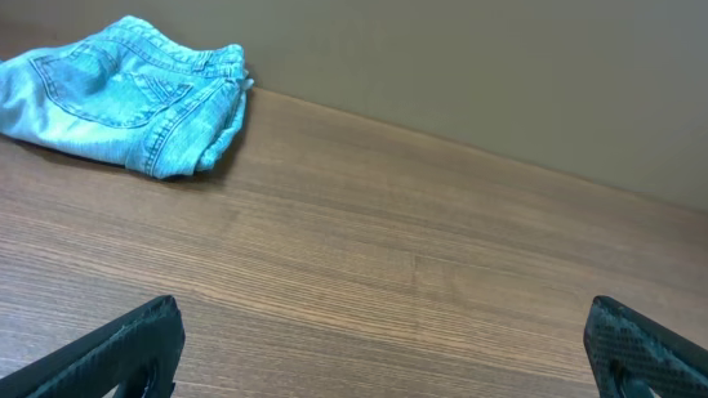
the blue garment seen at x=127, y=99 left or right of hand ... left
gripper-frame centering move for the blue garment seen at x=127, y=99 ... left: 27 cm, down: 5 cm
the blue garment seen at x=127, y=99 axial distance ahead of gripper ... 34 cm
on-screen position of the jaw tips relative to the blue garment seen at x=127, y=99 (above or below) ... below
